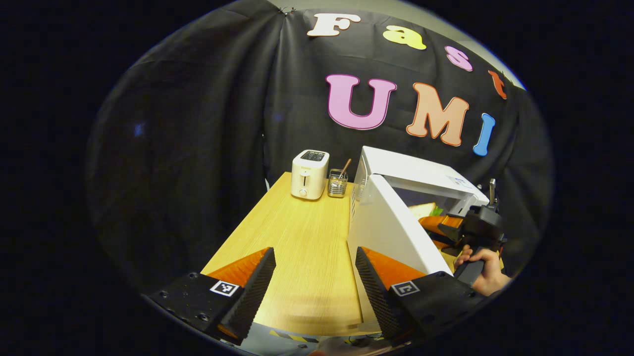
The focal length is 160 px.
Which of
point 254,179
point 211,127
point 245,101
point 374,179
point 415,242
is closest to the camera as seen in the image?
point 415,242

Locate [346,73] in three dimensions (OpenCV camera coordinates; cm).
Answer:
(13.6, -57.2, 56.6)

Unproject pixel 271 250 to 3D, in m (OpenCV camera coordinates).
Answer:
(-0.043, 0.073, 0.131)

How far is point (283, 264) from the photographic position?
322 millimetres

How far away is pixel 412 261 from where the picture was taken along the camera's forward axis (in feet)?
0.41

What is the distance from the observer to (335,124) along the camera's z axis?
70.6 centimetres

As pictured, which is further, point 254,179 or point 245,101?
point 254,179

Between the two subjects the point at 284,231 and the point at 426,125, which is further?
the point at 426,125

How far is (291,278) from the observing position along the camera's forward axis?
28.8 centimetres

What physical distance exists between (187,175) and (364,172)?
525 millimetres

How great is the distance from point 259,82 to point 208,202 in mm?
628

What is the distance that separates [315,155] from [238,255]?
50.5 cm

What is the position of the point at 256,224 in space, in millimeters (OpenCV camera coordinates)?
(-181, 147, 430)

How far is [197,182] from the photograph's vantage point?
41.5 centimetres

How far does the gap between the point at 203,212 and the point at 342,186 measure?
1.838 feet

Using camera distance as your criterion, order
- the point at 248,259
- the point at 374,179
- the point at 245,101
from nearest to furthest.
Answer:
the point at 248,259, the point at 374,179, the point at 245,101

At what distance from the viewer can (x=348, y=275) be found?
0.31 metres

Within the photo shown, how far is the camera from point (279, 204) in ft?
1.79

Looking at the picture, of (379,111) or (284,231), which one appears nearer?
(284,231)

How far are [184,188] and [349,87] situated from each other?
797 mm

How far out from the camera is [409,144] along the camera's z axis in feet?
2.12

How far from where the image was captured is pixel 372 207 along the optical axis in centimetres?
28.2

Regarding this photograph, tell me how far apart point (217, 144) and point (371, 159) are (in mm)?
510
